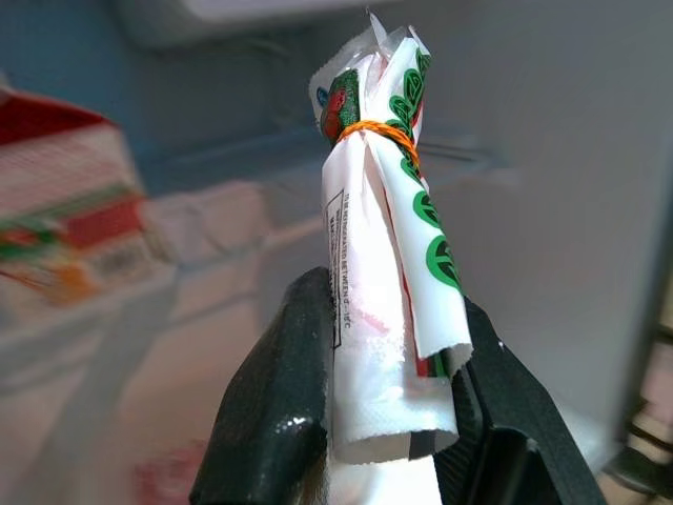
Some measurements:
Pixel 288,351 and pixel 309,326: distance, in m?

0.007 m

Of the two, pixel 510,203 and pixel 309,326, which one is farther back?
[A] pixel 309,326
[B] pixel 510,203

B

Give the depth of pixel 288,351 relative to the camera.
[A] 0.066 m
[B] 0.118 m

A

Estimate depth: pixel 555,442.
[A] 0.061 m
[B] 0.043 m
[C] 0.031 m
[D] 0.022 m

A

